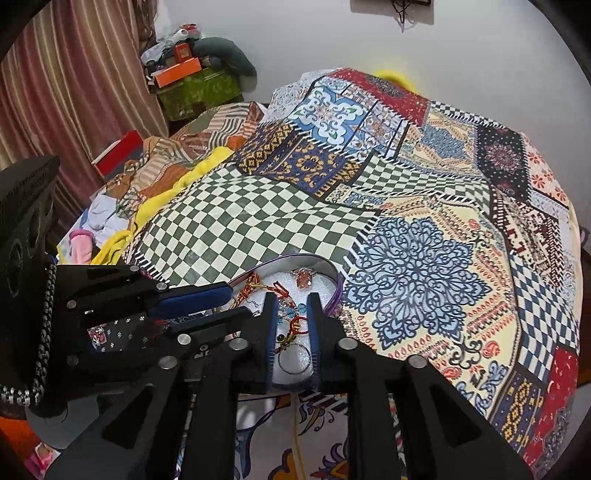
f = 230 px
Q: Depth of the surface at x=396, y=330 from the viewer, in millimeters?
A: The camera is 150mm from the surface at x=396, y=330.
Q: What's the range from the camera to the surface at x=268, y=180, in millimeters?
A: 303mm from the camera.
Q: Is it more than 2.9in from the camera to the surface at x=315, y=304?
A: yes
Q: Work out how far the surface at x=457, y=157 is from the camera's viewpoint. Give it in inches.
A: Maybe 13.7in.
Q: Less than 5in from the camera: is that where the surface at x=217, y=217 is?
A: no
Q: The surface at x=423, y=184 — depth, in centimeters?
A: It's roughly 27.7cm from the lens.
